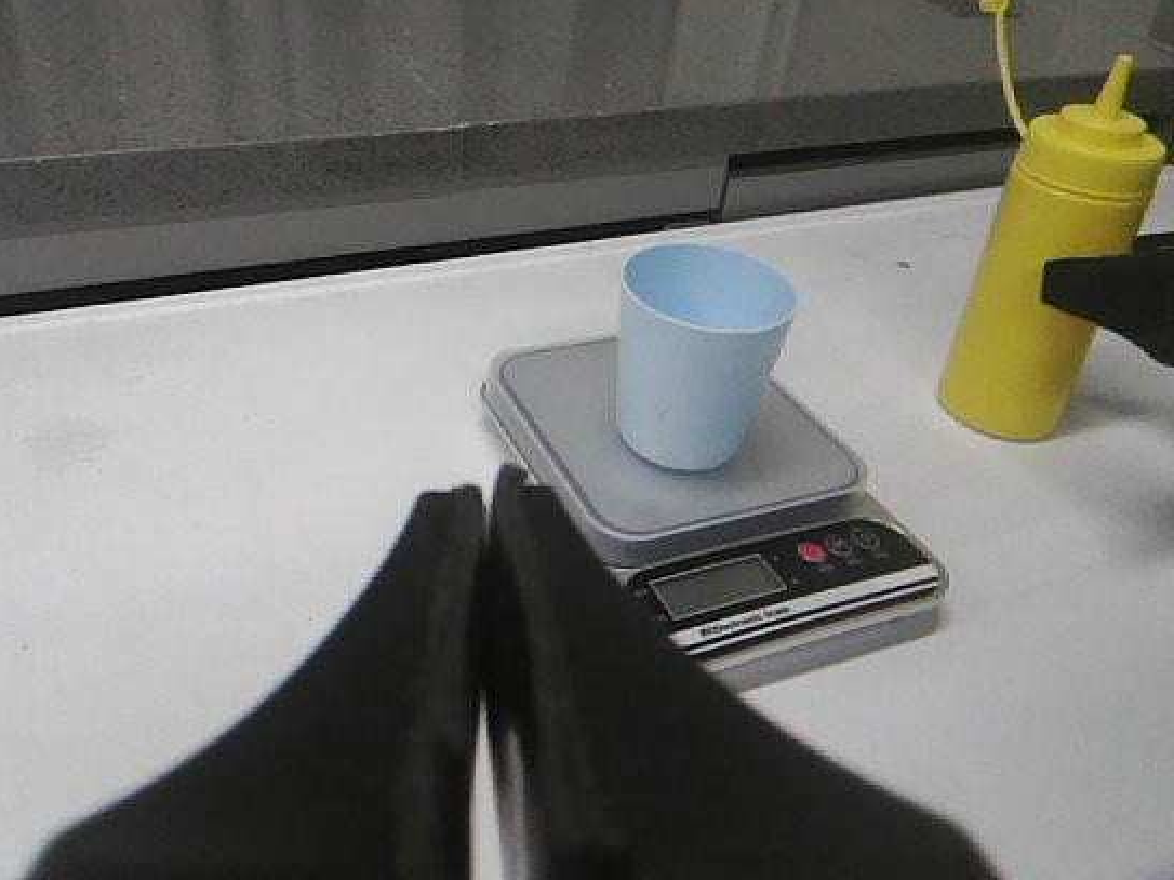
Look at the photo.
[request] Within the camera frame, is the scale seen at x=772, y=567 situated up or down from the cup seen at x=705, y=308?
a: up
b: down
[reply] b: down
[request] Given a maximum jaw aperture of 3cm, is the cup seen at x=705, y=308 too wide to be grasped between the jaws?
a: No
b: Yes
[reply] b: Yes
